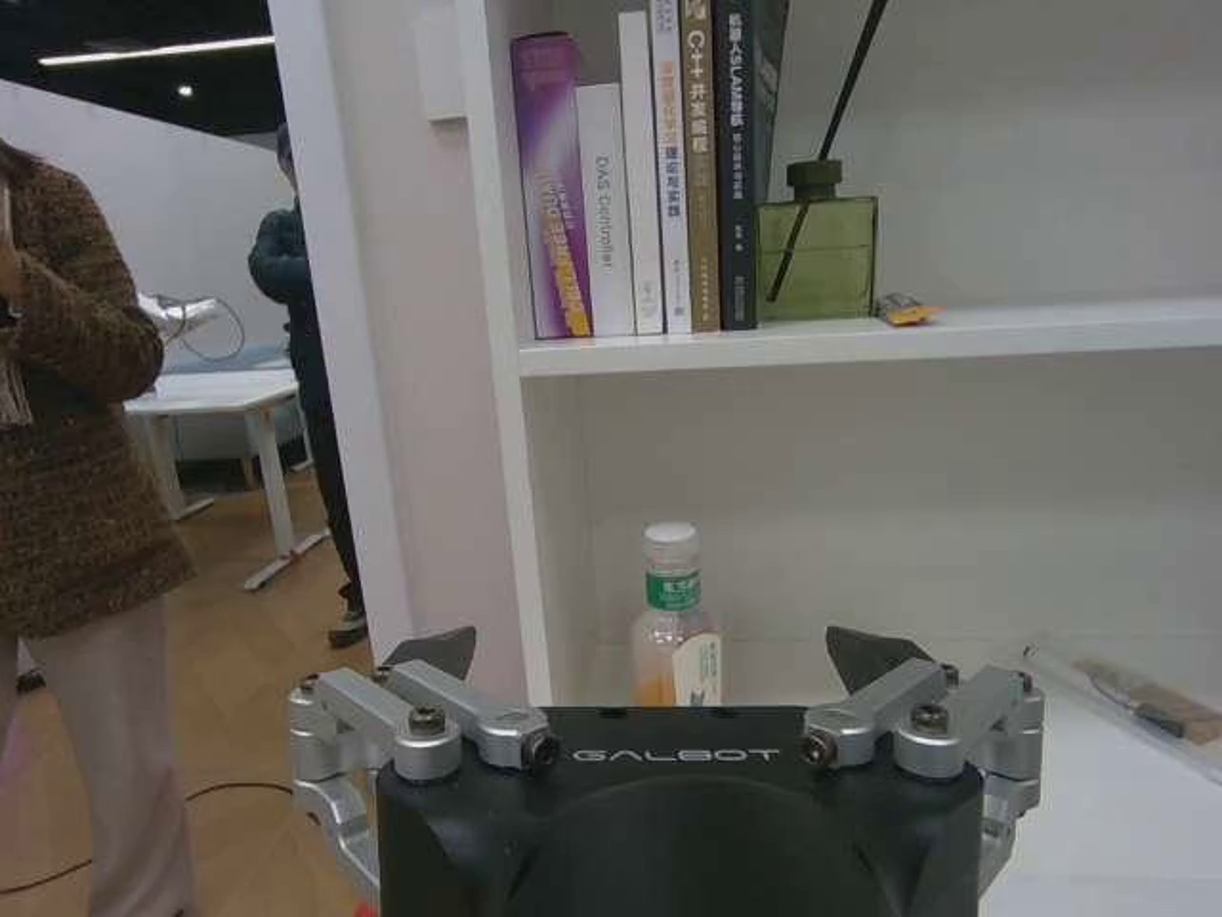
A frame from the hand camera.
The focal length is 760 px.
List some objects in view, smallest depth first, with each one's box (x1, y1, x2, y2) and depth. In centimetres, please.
- black book: [714, 0, 790, 331], 48.4 cm
- brown book: [682, 0, 722, 332], 48.6 cm
- purple book: [512, 32, 592, 338], 50.4 cm
- white book: [577, 84, 636, 336], 50.6 cm
- white book: [619, 11, 664, 334], 50.8 cm
- white book: [651, 0, 691, 332], 50.8 cm
- white table: [981, 686, 1222, 917], 52.1 cm
- small yellow packet: [876, 294, 945, 327], 52.3 cm
- plastic bottle: [632, 522, 722, 707], 55.4 cm
- green glass diffuser bottle: [758, 159, 878, 321], 56.9 cm
- clear plastic package: [1023, 636, 1222, 783], 62.5 cm
- white table: [126, 369, 328, 590], 296.2 cm

